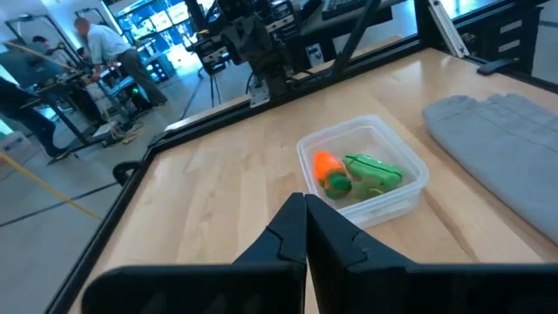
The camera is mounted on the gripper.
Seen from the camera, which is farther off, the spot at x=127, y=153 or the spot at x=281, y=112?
spot at x=127, y=153

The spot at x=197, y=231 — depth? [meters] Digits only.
0.421

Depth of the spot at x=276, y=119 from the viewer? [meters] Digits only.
0.625

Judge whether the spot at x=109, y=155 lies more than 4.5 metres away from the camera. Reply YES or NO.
NO

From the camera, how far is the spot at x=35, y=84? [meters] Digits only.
3.651

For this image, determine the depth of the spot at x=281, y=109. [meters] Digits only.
0.665

